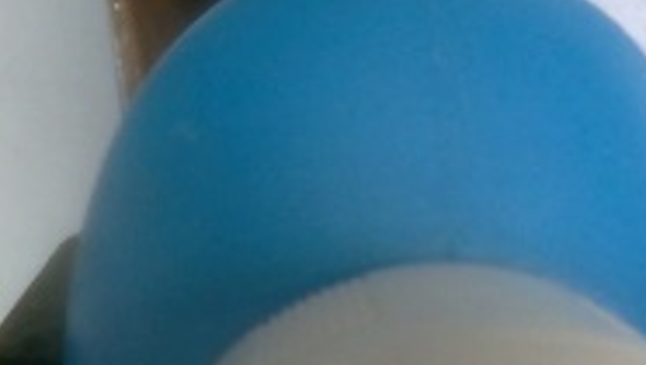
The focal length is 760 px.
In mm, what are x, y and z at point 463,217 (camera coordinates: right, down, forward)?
(14, 4, 80)

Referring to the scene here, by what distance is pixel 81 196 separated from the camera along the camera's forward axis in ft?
1.23

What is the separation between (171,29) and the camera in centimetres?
25.8

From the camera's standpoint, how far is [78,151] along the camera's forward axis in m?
0.37

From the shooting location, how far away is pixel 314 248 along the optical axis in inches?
3.08

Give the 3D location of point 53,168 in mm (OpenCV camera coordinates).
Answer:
(-136, -7, 373)

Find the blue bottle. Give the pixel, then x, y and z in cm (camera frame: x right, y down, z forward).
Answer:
[397,147], at (0.8, -0.4, 8.2)

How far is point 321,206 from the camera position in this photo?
3.13 inches

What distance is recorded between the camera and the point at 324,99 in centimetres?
8.5

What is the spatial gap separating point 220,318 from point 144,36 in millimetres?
156

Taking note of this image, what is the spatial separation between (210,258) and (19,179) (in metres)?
0.33

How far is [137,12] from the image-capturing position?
0.692 ft

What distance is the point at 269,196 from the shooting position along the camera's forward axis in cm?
8.1
